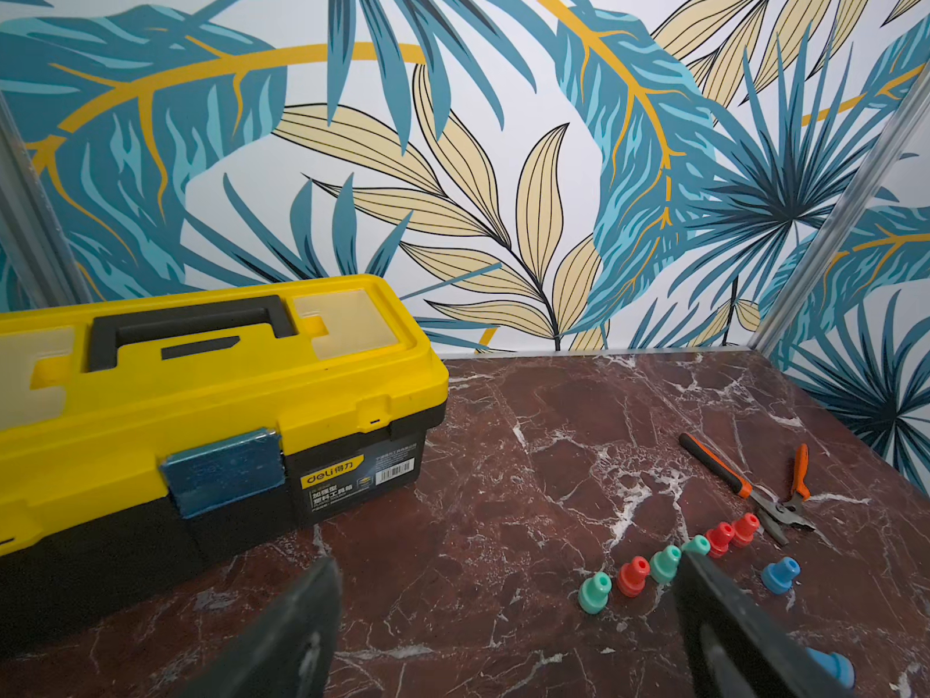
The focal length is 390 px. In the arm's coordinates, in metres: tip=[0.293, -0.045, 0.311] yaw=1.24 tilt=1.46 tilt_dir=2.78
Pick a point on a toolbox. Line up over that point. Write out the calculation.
Toolbox: at (162, 430)
Spot straight below the gripper: below the picture
Offset right in the picture ≈ -0.194 m
Offset up in the picture ≈ 0.129 m
Picture right, in the arm's axes = (cos(yaw), sin(yaw)) = (cos(1.24), sin(1.24)) = (0.325, 0.946)
Picture up, in the arm's axes = (-sin(yaw), cos(yaw)) = (-0.946, 0.325)
Move = offset right × picture right + offset up × picture up = -0.194 × (0.325, 0.946) + 0.129 × (-0.946, 0.325) = (-0.185, -0.142) m
Goal = tip + move = (0.293, -0.045) + (-0.185, -0.142) = (0.108, -0.187) m
Length of the move = √((-0.185)² + (-0.142)²) = 0.233 m
Lined up before moving (within 0.02 m)? 0.233 ≥ 0.02, so no
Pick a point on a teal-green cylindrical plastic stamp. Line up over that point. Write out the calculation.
Teal-green cylindrical plastic stamp: at (596, 587)
Spot straight below the gripper: below the picture
Offset right in the picture ≈ 0.145 m
Offset up in the picture ≈ 0.140 m
Picture right, in the arm's axes = (cos(yaw), sin(yaw)) = (cos(1.24), sin(1.24)) = (0.325, 0.946)
Picture up, in the arm's axes = (-sin(yaw), cos(yaw)) = (-0.946, 0.325)
Move = offset right × picture right + offset up × picture up = 0.145 × (0.325, 0.946) + 0.140 × (-0.946, 0.325) = (-0.085, 0.183) m
Goal = tip + move = (0.293, -0.045) + (-0.085, 0.183) = (0.208, 0.138) m
Length of the move = √((-0.085)² + 0.183²) = 0.202 m
Lined up before moving (within 0.02 m)? 0.202 ≥ 0.02, so no
